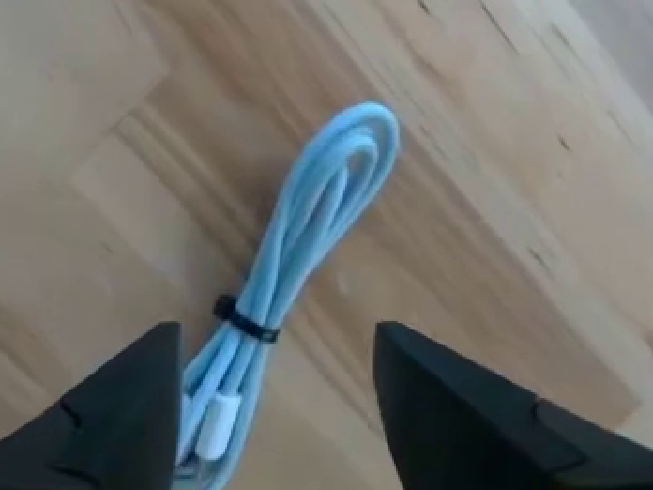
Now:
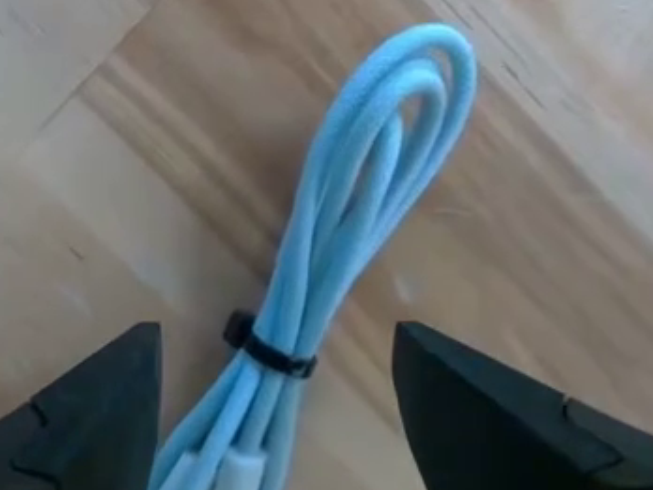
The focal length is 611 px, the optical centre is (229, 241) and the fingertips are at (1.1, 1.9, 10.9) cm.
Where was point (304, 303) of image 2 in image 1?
[274, 290]
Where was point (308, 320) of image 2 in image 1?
[276, 302]
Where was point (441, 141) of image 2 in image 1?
[373, 183]
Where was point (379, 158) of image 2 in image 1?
[331, 193]
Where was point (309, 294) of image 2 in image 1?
[278, 284]
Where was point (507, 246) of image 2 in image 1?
[415, 254]
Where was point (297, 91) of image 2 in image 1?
[274, 135]
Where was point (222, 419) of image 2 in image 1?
[211, 371]
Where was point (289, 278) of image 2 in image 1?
[264, 273]
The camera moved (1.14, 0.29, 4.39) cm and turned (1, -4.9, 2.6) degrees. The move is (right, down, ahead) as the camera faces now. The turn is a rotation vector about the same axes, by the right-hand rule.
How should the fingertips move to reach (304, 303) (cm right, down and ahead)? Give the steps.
Same point in image 1: (274, 290)
Lens distortion: small
With the camera's turn undone = (274, 290) rotated by (-1, 4.9, -2.6) degrees = (330, 298)
Shift in x = 330 - 304 = 26 px
Pixels from centre = 330 - 229 = 101 px
Depth = (focal length × move right - pixels from centre × move ahead) / shift = (611 × 1.14 - 101 × 4.39) / 26 = (696.54 - 443.39) / 26 = 253.15 / 26 = 9.7 cm
Right of the camera = (x - centre x) × depth / focal length = (304 - 229) × 9.7 / 611 = 1.2 cm
Down from the camera = (y - centre y) × depth / focal length = (303 - 241) × 9.7 / 611 = 1.0 cm
Offset = (right, down, depth) - fingertips = (1.2, 1.0, 9.7) - (1.1, 1.9, 10.9) = (0.1, -0.9, -1.2) cm
Is that point where the fingertips would close? maybe
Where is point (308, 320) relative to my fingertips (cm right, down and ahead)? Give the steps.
Same point in image 1: (276, 302)
Lens distortion: small
With the camera's turn undone = (276, 302) rotated by (-1, 4.9, -2.6) degrees = (332, 310)
Shift in x = 332 - 308 = 24 px
Pixels from centre = 332 - 229 = 103 px
Depth = (focal length × move right - pixels from centre × move ahead) / shift = (611 × 1.14 - 103 × 4.39) / 24 = (696.54 - 452.17) / 24 = 244.37 / 24 = 10.2 cm
Right of the camera = (x - centre x) × depth / focal length = (308 - 229) × 10.2 / 611 = 1.3 cm
Down from the camera = (y - centre y) × depth / focal length = (320 - 241) × 10.2 / 611 = 1.3 cm
Offset = (right, down, depth) - fingertips = (1.3, 1.3, 10.2) - (1.1, 1.9, 10.9) = (0.2, -0.6, -0.7) cm
Is that point where the fingertips would close? yes
